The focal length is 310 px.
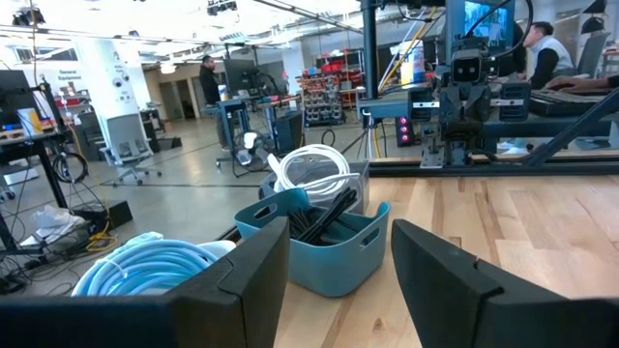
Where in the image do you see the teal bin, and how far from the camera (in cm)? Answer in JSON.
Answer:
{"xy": [324, 253], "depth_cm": 33.6}

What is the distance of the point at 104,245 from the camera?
7.847ft

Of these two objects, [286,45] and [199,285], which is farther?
[286,45]

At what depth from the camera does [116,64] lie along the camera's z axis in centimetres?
420.6

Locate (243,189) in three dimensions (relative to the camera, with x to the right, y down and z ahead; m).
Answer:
(-0.606, 0.110, 2.761)

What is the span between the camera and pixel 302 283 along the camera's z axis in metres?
0.36

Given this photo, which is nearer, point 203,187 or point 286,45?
point 203,187

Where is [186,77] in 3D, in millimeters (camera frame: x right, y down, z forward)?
(-1980, -1567, 4902)

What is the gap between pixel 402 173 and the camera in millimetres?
596

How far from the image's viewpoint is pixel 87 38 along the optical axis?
12.995 ft

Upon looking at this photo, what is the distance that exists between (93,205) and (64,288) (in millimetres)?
1087

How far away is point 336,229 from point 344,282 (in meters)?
0.10

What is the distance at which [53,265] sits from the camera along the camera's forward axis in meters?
2.25

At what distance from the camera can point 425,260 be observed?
0.264ft

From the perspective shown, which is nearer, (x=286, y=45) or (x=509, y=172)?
(x=509, y=172)

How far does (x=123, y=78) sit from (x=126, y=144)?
0.92 metres

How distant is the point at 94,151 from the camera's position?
424.9cm

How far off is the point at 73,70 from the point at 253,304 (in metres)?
5.39
